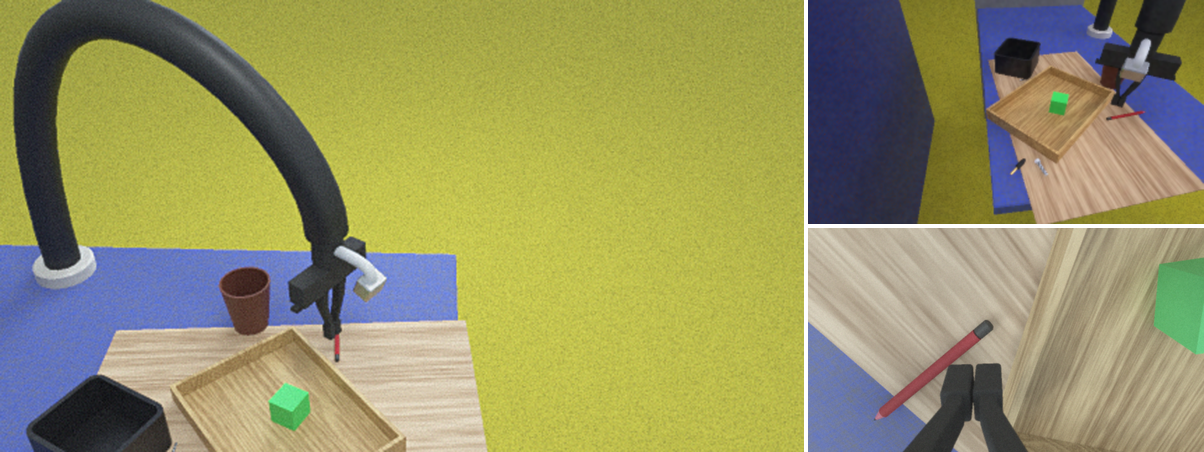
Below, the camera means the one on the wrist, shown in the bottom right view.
Could you tell me how far apart the tray located at [1114, 353] and the pen located at [935, 369] really are? Answer: In the real scene, the tray located at [1114, 353] and the pen located at [935, 369] are separated by 10.5 cm, point to point.
What's the depth of the pen located at [935, 369] in this frame? Answer: By my estimate, the pen located at [935, 369] is 16.0 cm from the camera.
Is the spot at pixel [870, 406] nearer than 10 cm to the camera or not? Answer: No
Between the spot at pixel [1040, 403] and the spot at pixel [870, 406], what's the distance? Answer: The spot at pixel [870, 406] lies at a distance from the spot at pixel [1040, 403] of about 11.1 cm.
Along the viewing direction, how far away is the spot at pixel [1177, 379]? Answer: In camera coordinates, the spot at pixel [1177, 379] has a depth of 17.7 cm.
Checking: how far is the tray located at [1114, 353] from my camera right now? Answer: The tray located at [1114, 353] appears at a camera distance of 16.7 cm.
Looking at this photo, what's the depth of the spot at pixel [1041, 264]? Answer: The z-distance from the camera to the spot at pixel [1041, 264] is 14.5 cm.
depth from camera for the spot at pixel [1126, 385] Answer: The distance from the camera to the spot at pixel [1126, 385] is 17.7 cm.
